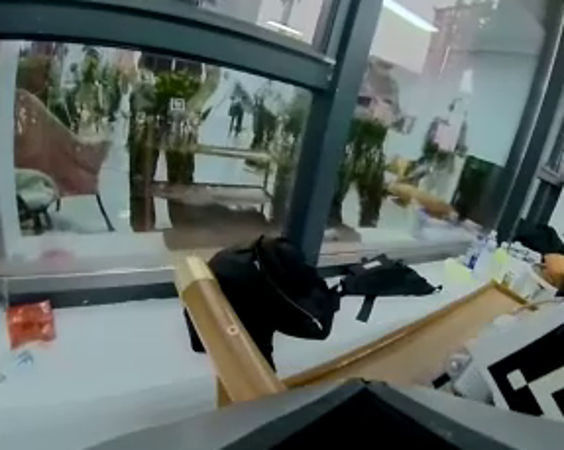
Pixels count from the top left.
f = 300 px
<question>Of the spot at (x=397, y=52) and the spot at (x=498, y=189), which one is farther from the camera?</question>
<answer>the spot at (x=498, y=189)</answer>
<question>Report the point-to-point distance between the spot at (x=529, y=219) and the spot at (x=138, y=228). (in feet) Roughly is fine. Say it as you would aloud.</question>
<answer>eight feet</answer>
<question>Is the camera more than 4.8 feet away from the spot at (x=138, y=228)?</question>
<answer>no</answer>
